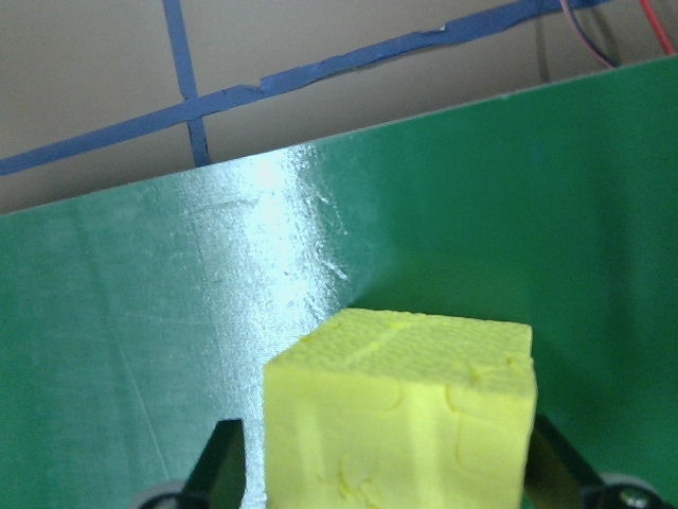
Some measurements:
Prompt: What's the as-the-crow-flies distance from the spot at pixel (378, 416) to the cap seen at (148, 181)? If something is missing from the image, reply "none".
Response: none

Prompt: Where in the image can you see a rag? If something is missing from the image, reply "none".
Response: none

